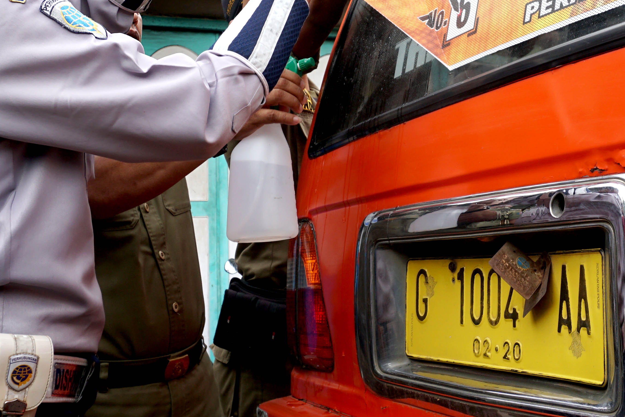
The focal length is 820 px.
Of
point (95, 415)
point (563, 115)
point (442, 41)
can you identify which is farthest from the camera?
point (95, 415)

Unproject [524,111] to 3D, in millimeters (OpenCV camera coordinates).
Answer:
(312, -140, 1168)

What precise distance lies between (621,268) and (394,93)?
2.42ft

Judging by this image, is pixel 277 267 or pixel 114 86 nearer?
pixel 114 86

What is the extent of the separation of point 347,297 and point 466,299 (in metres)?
0.38

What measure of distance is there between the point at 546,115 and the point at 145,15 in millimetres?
6218

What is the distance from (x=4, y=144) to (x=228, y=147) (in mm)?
1172

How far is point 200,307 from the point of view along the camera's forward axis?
2.40m

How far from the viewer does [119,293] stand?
220 centimetres

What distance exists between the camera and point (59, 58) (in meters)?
1.34

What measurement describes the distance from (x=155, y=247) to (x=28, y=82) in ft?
3.22

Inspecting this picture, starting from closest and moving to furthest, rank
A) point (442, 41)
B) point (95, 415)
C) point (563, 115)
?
point (563, 115) < point (442, 41) < point (95, 415)

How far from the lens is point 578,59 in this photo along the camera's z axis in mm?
1075

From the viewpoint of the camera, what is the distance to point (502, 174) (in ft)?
4.00

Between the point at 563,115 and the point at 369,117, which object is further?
the point at 369,117

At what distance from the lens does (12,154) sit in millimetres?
1443

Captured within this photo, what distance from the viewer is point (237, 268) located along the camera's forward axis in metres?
2.95

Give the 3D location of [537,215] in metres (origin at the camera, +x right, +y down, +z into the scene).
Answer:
(0.32, 0.01, 1.14)

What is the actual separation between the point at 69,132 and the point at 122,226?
88cm

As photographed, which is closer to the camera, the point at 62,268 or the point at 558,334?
the point at 558,334

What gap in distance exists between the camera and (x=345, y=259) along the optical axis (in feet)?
5.58

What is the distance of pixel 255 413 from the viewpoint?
2.87 meters

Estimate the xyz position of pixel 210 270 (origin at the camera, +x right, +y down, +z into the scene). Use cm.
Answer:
(-81, 48, 691)
